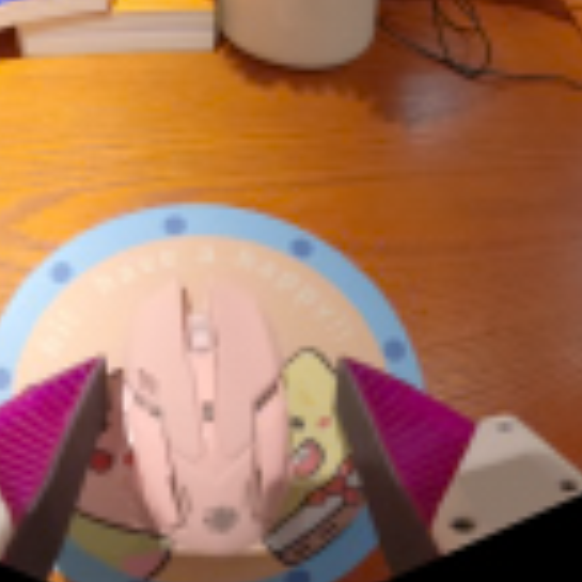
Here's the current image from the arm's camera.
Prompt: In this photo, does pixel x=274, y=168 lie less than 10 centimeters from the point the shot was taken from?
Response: no

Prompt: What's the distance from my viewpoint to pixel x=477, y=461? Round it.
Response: about 10 centimeters

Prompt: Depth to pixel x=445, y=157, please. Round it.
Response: about 30 centimeters

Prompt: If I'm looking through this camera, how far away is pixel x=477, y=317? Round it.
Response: about 25 centimeters

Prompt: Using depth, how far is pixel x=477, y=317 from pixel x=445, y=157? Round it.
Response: about 11 centimeters

